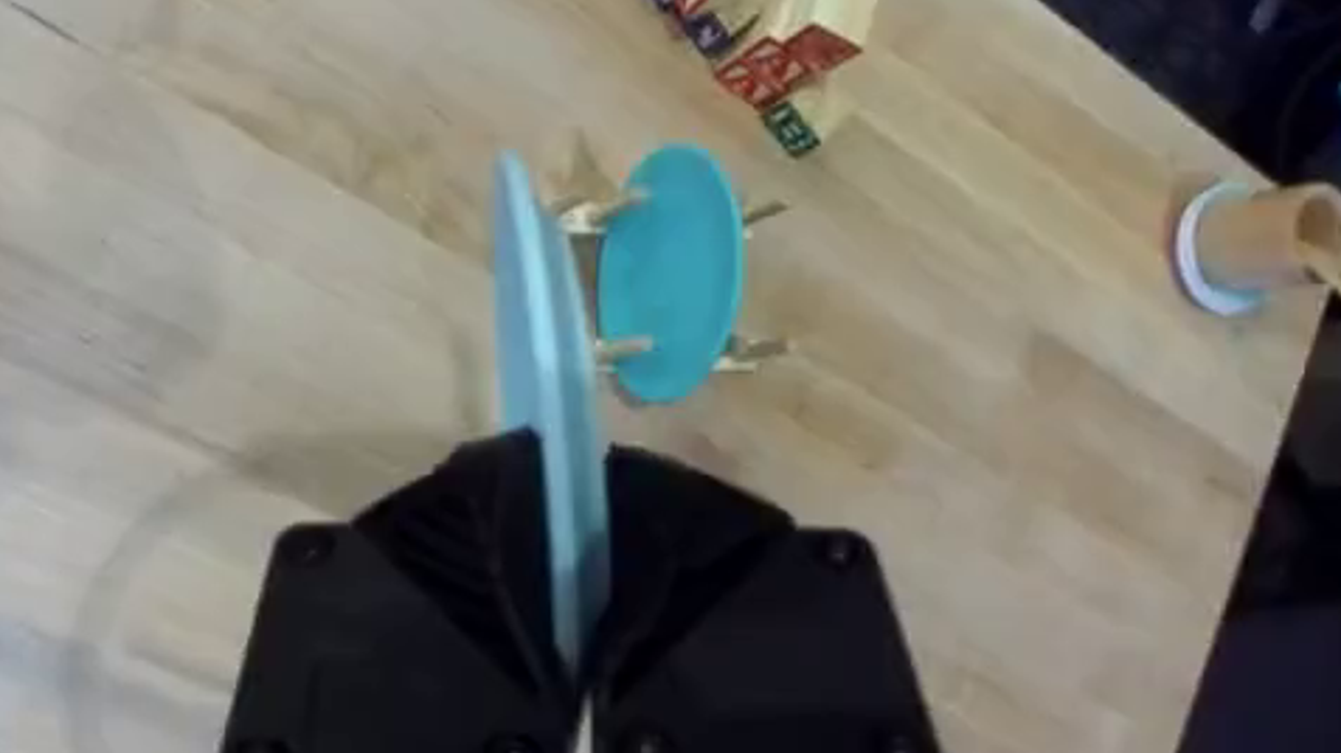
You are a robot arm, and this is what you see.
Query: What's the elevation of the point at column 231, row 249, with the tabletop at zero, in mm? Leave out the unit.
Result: 0
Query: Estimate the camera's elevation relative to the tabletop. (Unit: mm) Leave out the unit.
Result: 481
